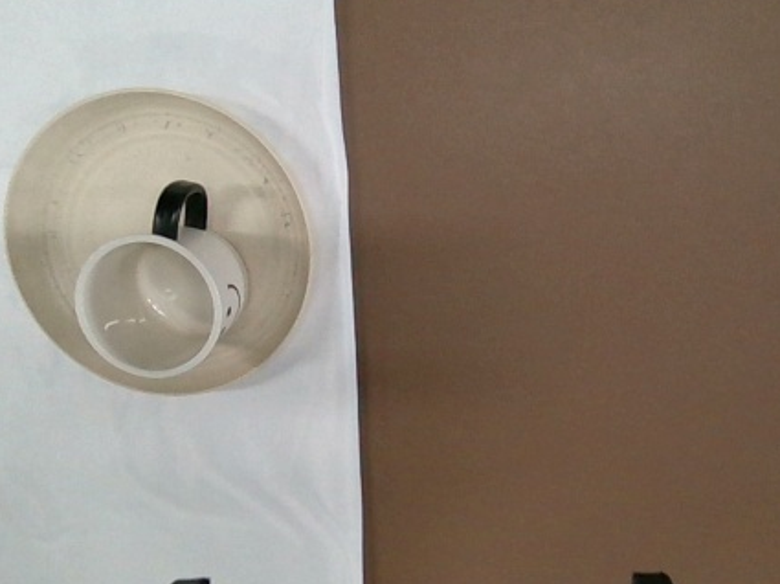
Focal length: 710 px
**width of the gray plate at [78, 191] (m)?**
0.230 meters

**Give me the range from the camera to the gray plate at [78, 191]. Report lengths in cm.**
52.9 centimeters

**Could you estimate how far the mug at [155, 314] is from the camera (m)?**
0.553 meters

